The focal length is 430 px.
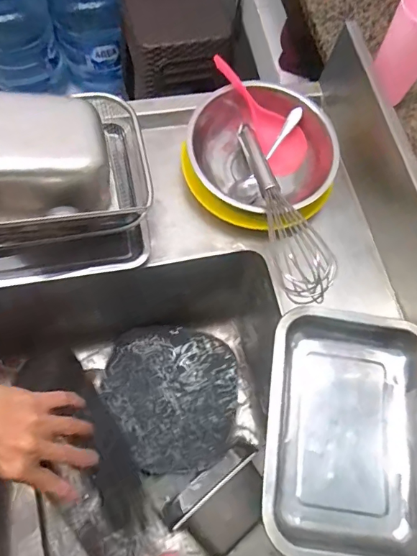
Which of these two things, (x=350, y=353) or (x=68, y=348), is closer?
(x=350, y=353)

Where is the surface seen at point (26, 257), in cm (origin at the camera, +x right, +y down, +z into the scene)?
(-24.0, -2.7, 56.6)

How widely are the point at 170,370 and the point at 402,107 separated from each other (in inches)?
23.14

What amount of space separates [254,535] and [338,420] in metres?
0.351

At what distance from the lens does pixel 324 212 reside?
0.630 meters

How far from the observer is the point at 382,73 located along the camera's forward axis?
2.050 feet

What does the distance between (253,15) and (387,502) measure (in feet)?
3.840

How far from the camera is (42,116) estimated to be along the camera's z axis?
1.609 feet

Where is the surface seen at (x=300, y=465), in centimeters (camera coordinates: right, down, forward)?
(10.6, 21.6, 49.6)

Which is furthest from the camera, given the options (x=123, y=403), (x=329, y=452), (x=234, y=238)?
(x=123, y=403)

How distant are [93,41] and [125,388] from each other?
1278 mm

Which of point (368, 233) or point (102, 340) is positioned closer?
point (368, 233)

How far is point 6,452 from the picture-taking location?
38.3 cm

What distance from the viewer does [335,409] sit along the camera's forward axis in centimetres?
52.2

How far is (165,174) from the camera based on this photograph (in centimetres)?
61.2

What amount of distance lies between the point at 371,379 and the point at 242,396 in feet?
1.037

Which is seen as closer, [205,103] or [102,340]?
[205,103]

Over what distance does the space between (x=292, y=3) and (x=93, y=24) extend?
79.8 centimetres

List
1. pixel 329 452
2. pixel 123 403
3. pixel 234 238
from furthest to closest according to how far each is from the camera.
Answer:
pixel 123 403 → pixel 234 238 → pixel 329 452

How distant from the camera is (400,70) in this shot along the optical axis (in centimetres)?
61.3

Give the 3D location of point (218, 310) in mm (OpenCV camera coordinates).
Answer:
(19, 63, 827)

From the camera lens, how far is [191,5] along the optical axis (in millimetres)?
1431

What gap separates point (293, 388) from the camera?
52.4 centimetres
